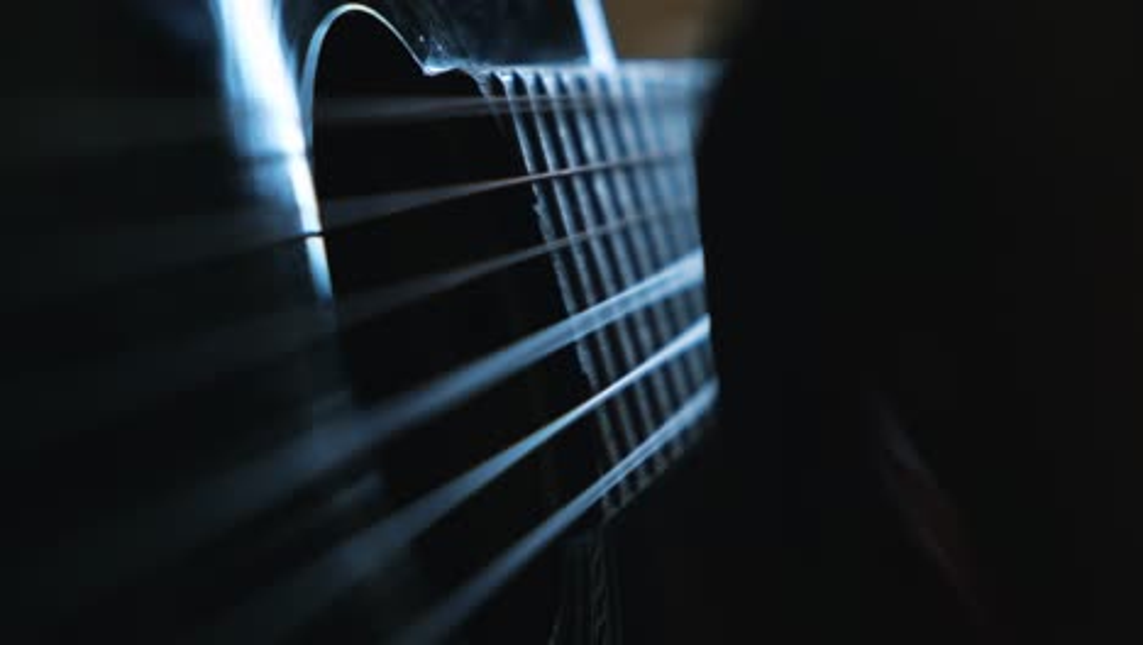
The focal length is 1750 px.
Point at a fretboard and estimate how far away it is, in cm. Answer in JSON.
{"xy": [648, 235], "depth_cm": 24.5}
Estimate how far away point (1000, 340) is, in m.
0.143
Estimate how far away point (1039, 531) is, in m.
0.145
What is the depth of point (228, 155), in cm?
14.3
